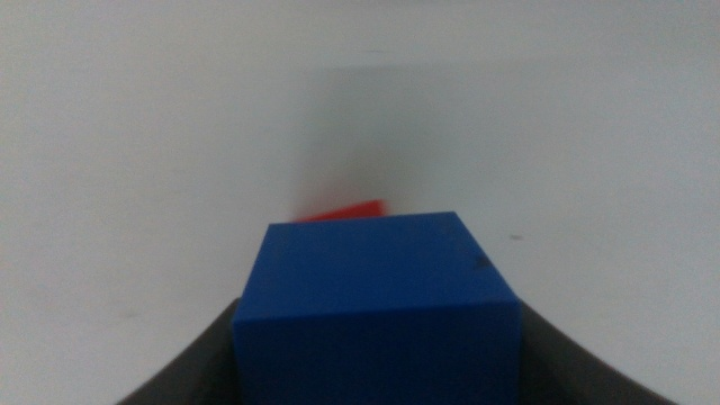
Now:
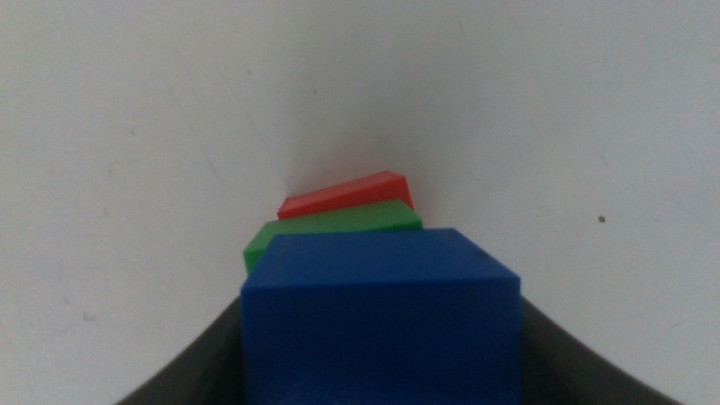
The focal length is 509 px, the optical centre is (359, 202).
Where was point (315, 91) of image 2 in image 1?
[312, 142]
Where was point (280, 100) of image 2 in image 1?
[286, 148]
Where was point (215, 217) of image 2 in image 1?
[235, 234]
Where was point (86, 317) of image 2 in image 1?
[128, 313]
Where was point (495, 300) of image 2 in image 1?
on the gripper
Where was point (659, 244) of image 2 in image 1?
[557, 256]
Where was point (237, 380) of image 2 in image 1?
on the gripper
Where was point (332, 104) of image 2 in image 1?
[324, 151]
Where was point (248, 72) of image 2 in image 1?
[263, 128]
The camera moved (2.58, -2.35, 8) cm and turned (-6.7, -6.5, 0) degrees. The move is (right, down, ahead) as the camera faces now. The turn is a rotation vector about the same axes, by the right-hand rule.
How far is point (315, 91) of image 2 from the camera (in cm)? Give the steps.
In image 1: (312, 142)
Lens distortion: small
With the camera's turn undone = (312, 142) rotated by (6.7, 6.5, 0) degrees = (370, 81)
Shift in x = 370 − 315 = 55 px
Pixels from centre = 370 − 359 = 11 px
Depth = (focal length × move right − pixels from centre × move ahead) ÷ shift = (509 × 2.58 − 11 × 8) ÷ 55 = (1313.22 − 88) ÷ 55 = 1225.22 ÷ 55 = 22.3 cm
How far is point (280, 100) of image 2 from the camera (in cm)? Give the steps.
In image 1: (286, 148)
Lens distortion: small
With the camera's turn undone = (286, 148) rotated by (6.7, 6.5, 0) degrees = (343, 88)
Shift in x = 343 − 280 = 63 px
Pixels from centre = 343 − 359 = -16 px
Depth = (focal length × move right − pixels from centre × move ahead) ÷ shift = (509 × 2.58 − (-16) × 8) ÷ 63 = (1313.22 − (-128)) ÷ 63 = 1441.22 ÷ 63 = 22.9 cm
